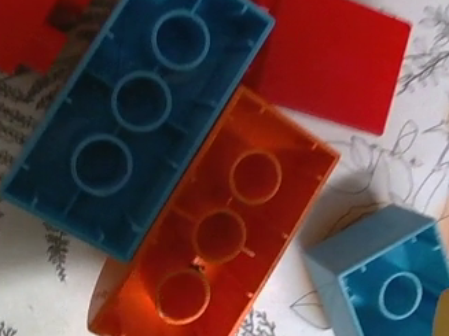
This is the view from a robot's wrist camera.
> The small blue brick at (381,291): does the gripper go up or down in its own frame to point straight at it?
down
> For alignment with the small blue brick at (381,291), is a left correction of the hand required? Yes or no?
no
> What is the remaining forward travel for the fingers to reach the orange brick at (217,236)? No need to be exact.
about 3 cm
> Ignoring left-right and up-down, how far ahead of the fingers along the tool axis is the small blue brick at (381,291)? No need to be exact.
about 4 cm
